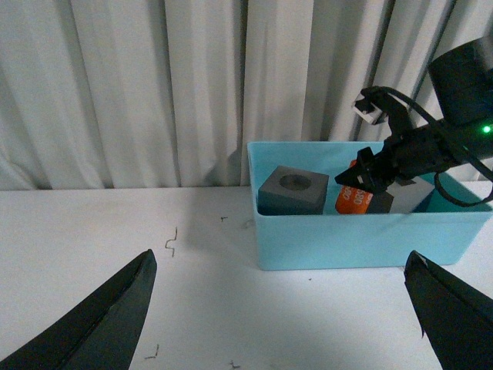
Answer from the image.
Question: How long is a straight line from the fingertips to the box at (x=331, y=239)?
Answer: 12.5 inches

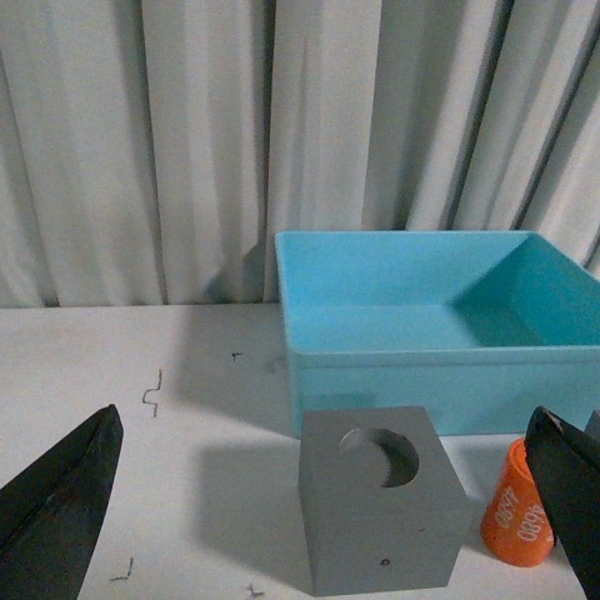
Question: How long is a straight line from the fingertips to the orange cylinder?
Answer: 11.7 inches

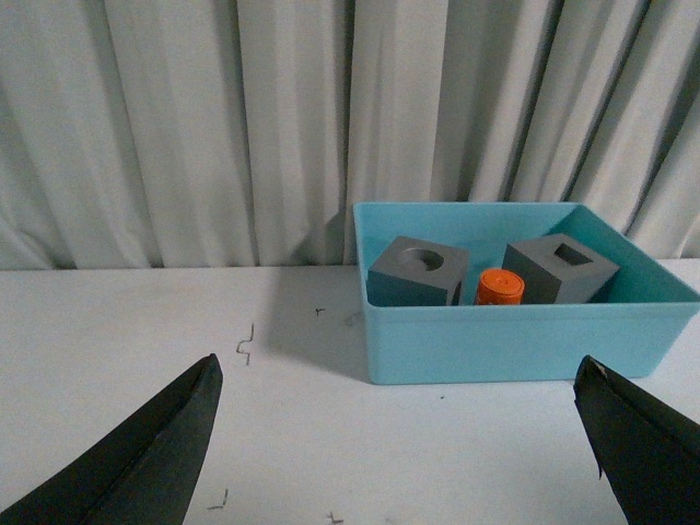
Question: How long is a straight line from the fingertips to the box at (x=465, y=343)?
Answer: 12.6 inches

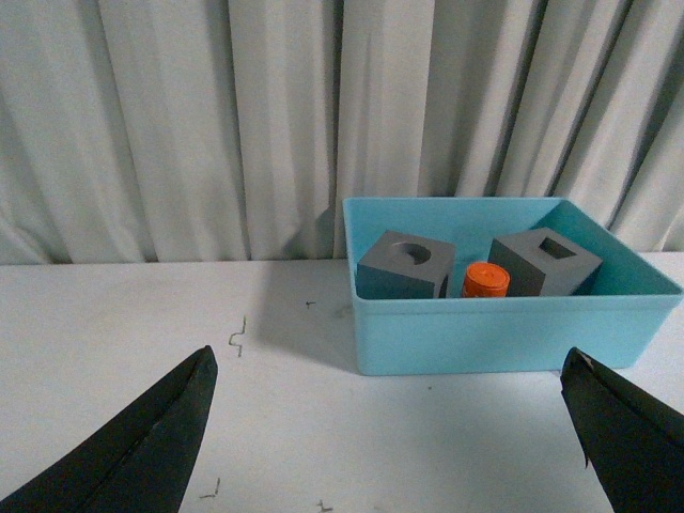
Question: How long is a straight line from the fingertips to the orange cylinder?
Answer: 14.7 inches

